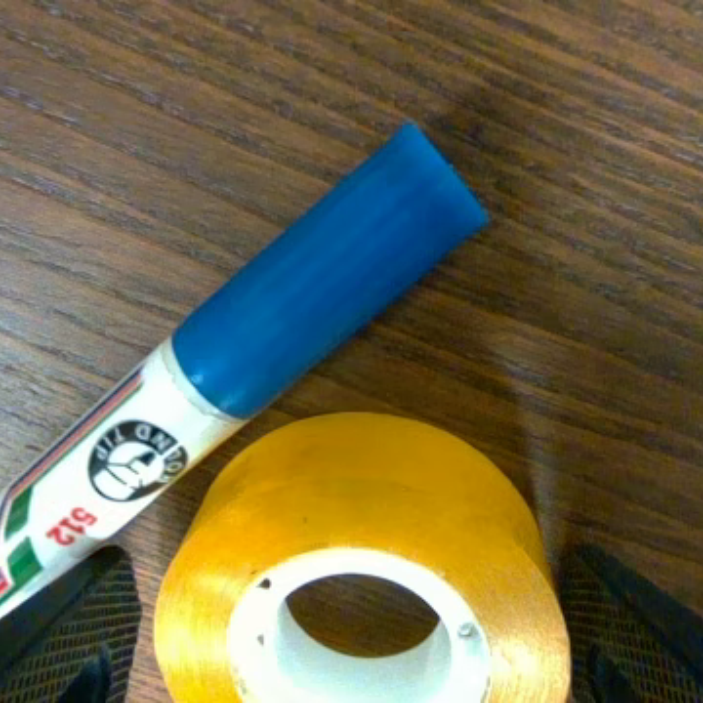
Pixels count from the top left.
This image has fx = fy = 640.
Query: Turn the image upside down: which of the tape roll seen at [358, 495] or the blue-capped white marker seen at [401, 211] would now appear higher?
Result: the tape roll
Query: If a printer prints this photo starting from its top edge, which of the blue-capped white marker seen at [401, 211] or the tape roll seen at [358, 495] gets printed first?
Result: the blue-capped white marker
